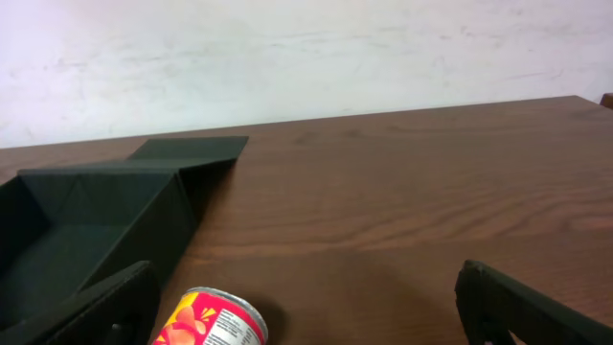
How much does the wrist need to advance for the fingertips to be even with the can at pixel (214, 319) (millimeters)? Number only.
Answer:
63
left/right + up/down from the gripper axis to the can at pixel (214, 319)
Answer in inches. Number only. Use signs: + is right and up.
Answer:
(-2.2, -3.6)
